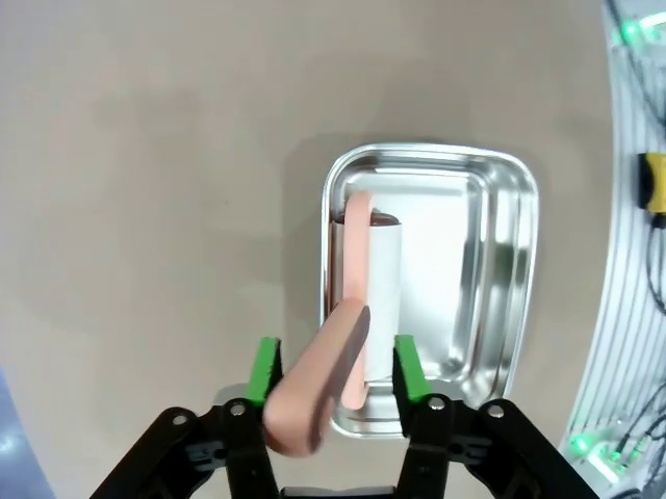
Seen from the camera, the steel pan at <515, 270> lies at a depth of 224 mm.
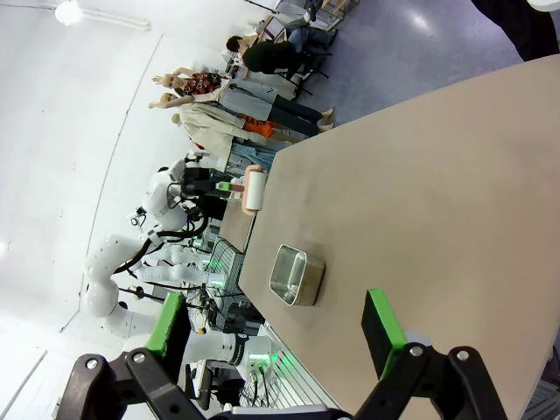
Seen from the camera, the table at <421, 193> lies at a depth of 487 mm.
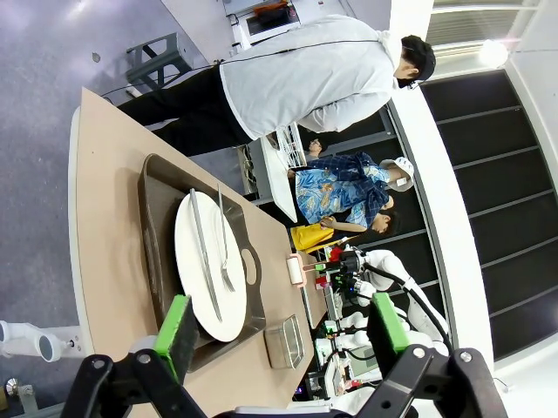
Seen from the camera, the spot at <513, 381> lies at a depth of 3083 mm.
